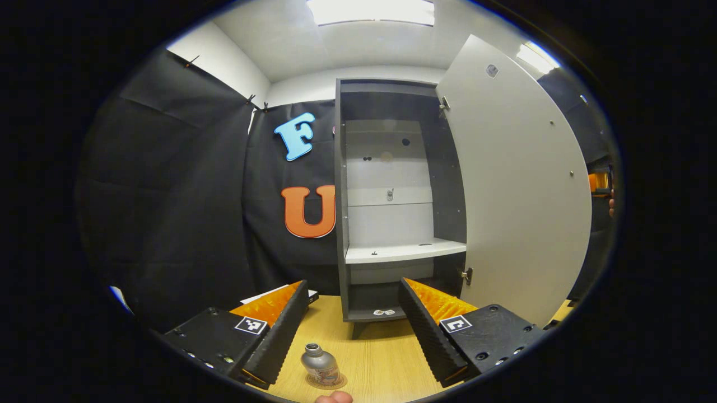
<question>Depth to point [257, 182], please. In metres, please. Number only.</question>
<answer>0.895</answer>
<question>Can you tell if point [434, 174] is closer to the camera than point [268, 265]? Return a boolean.</question>
<answer>True</answer>
<question>Now determine: point [288, 225] or point [352, 142], which is farther from the camera?</question>
<answer>point [288, 225]</answer>
<question>depth from camera for point [352, 283]
In metres, please. Number only.</question>
<answer>0.635</answer>
<question>How far from the camera would you say point [411, 155] is? In metres, please. Number only.</question>
<answer>0.712</answer>
